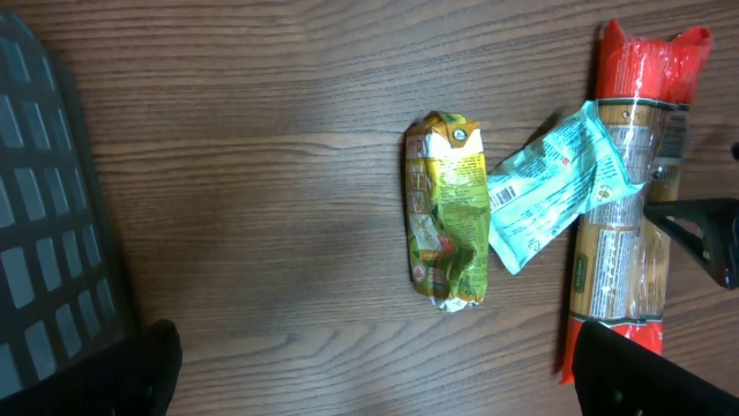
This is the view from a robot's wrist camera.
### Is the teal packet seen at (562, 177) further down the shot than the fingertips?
No.

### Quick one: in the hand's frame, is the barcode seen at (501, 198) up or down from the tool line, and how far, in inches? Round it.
Go 2 inches down.

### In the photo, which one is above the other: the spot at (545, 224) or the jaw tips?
In the photo, the spot at (545, 224) is above the jaw tips.

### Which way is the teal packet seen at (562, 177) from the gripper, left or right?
Confirmed: right.

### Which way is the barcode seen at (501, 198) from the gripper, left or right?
Confirmed: right.

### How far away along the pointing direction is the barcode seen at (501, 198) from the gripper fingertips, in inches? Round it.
8 inches or so.

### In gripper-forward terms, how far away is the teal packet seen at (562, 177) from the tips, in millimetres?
Around 207 millimetres to go.

